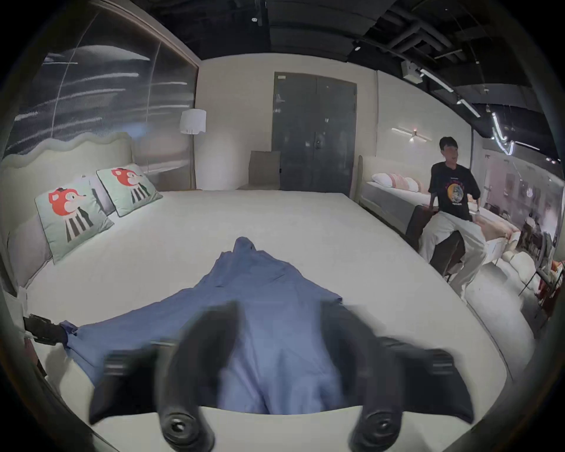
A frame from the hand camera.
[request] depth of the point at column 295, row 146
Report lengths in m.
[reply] Somewhere near 2.558 m.
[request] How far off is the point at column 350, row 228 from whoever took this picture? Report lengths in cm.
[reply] The point at column 350, row 228 sits about 66.4 cm away.
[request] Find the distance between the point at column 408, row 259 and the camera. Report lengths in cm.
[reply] Somewhere near 45.7 cm.
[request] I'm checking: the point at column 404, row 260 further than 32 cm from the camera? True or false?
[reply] True.
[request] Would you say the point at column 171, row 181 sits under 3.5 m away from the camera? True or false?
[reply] True.
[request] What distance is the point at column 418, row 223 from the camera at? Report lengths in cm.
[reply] 129.9 cm.
